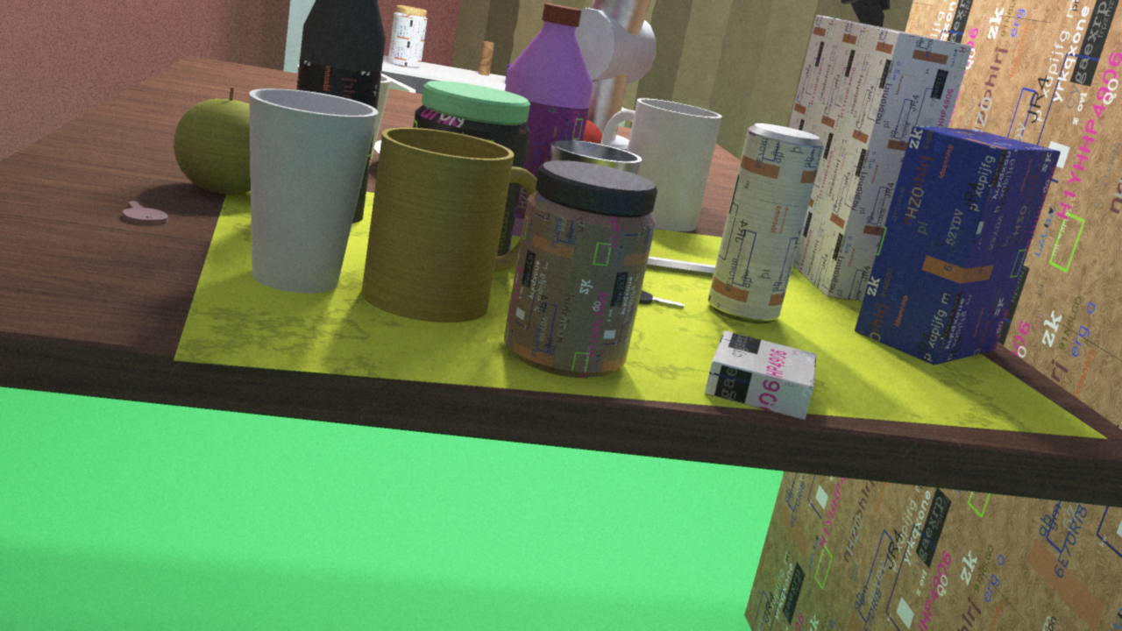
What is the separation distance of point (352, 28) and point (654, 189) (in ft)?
0.979

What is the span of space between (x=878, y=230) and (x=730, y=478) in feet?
5.472

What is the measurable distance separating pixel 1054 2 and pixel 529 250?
0.946 metres

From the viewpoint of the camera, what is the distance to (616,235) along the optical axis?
0.568m

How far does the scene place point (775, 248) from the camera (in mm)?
738

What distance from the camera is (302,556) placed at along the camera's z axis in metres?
1.851

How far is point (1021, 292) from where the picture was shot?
1.238m

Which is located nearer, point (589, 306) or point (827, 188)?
point (589, 306)

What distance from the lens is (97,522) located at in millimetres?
1833

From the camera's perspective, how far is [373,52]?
2.544 ft

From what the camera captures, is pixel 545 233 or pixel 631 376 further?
pixel 631 376

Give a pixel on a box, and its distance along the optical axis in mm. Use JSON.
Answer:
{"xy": [763, 375], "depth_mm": 599}

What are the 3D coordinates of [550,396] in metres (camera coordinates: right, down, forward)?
(-0.006, 0.043, 0.568)

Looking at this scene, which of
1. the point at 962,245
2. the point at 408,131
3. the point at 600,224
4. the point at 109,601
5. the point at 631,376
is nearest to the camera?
the point at 600,224

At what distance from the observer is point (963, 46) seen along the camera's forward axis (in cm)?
81.2

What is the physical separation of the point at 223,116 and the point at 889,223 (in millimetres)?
489

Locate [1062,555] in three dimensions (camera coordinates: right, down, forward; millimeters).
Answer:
(520, 249, 1110)

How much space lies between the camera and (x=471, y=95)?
71.4 centimetres
